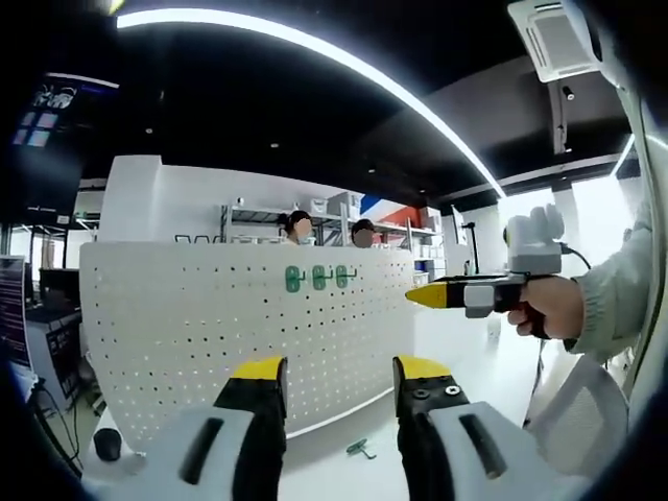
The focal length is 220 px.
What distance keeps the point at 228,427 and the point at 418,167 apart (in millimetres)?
4203

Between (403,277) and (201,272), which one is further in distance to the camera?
(403,277)

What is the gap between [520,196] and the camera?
3994mm

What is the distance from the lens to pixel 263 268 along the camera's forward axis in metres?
0.335

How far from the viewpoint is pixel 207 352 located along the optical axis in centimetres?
26.2

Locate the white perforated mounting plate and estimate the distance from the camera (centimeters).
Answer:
(189, 324), 25.3 centimeters

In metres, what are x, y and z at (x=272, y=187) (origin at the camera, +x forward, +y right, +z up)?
(2.960, -0.928, 0.967)

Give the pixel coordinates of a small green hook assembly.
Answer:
(360, 449)

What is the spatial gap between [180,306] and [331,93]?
2.489 meters

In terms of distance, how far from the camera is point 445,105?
2.067m

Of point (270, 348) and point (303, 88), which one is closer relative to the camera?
point (270, 348)

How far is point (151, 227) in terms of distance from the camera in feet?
6.076

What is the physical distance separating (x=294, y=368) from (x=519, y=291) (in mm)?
352

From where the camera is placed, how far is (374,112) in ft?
7.449

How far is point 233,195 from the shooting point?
260.9 centimetres

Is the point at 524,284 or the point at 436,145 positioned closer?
the point at 524,284

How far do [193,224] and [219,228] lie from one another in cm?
35.2

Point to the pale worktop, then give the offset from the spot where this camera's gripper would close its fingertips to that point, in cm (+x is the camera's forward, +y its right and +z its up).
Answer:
[491,376], offset (30.6, 42.3, -28.2)

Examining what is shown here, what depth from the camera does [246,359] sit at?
0.297 m

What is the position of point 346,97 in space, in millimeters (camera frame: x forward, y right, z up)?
(2009, 89, 1754)
